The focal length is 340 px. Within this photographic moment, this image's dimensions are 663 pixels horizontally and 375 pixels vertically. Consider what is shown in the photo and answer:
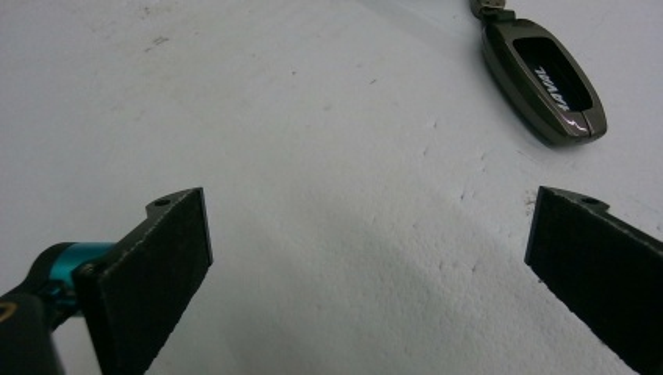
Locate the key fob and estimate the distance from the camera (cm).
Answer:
[544,78], 18.3 cm

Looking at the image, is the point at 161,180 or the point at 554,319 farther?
the point at 161,180

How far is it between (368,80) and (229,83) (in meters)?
0.076

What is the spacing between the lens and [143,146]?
160mm

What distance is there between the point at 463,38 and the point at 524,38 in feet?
0.123

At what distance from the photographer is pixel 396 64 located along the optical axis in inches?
7.72

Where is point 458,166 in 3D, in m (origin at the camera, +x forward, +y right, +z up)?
(0.162, 0.061, 0.010)

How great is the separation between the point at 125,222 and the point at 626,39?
0.307 metres

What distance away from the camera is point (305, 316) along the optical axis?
0.124 meters

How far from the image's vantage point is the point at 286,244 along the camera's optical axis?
13.8 cm

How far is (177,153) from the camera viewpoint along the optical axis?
158 millimetres

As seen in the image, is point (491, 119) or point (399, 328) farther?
point (491, 119)

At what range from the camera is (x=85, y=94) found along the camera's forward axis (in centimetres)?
17.5

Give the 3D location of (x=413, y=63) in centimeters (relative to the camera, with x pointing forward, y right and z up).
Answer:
(19.8, 4.8, 7.2)

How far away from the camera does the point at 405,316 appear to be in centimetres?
12.6

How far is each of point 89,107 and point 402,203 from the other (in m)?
0.162

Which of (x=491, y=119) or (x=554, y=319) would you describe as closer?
(x=554, y=319)

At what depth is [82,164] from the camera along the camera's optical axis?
15.3cm
